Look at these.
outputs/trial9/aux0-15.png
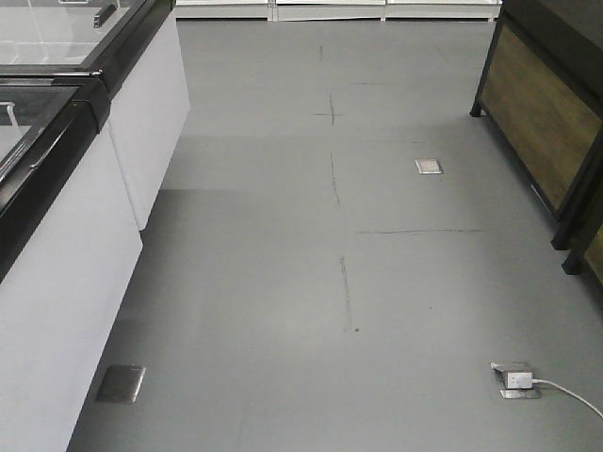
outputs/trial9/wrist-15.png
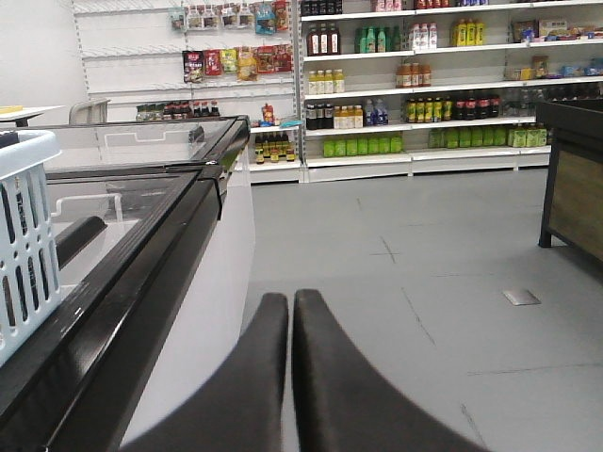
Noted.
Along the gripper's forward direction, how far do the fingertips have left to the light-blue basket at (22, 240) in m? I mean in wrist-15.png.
about 0.218 m
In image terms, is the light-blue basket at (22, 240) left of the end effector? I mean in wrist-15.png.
yes
